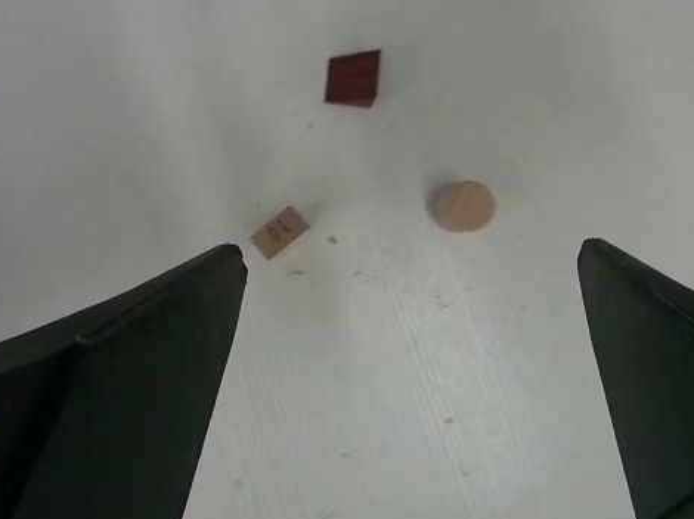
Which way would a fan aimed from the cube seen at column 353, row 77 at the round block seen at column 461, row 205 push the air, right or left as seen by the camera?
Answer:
Right
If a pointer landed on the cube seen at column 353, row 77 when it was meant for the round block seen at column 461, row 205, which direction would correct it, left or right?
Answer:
Right
